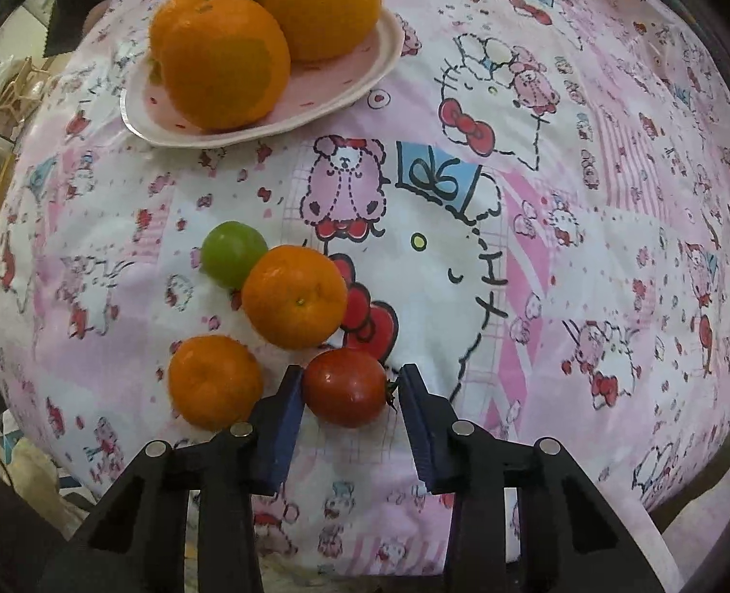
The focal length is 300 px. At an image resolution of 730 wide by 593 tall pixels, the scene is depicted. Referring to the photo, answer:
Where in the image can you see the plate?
(315, 106)

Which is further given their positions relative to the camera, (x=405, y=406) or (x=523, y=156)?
(x=523, y=156)

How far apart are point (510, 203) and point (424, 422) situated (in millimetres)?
127

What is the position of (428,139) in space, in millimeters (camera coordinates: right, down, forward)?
(38, -91, 153)

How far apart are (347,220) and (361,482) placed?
0.431ft

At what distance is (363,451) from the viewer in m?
0.130

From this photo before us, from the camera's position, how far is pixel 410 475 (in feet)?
0.431

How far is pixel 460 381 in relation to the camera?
13.7cm

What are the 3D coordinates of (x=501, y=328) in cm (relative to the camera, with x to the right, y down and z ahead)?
(6.9, 1.6, 13.9)

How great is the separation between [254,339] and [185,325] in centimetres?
4.0

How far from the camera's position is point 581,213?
0.491 ft

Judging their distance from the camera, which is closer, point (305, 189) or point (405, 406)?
point (405, 406)

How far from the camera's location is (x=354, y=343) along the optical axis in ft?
0.464

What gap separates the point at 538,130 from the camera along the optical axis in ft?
0.513

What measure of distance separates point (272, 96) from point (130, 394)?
182mm

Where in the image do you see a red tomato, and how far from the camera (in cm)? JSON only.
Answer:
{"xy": [344, 387], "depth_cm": 10.6}

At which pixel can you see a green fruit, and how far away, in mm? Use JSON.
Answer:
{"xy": [229, 259], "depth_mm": 122}

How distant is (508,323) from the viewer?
0.456 feet

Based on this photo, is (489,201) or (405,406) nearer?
(405,406)

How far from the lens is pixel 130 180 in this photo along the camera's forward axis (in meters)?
0.137
